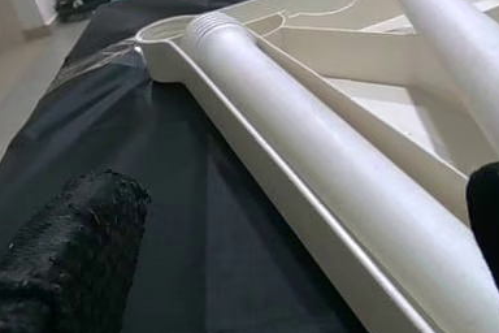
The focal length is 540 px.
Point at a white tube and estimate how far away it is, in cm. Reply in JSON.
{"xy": [419, 242], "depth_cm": 16.8}
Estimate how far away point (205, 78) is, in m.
0.32
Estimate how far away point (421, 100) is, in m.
0.30
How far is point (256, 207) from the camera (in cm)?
25.4
